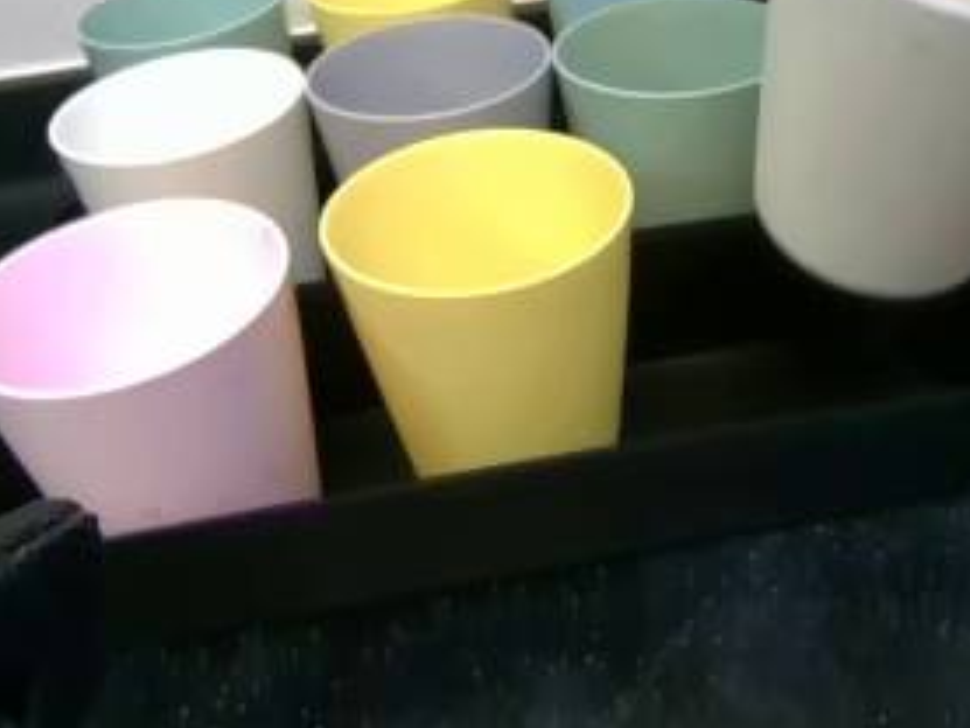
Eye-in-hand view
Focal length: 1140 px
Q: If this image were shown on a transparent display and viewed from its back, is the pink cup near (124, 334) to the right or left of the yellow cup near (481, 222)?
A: Right.
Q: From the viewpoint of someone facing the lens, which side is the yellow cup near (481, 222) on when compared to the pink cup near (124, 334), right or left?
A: Left.
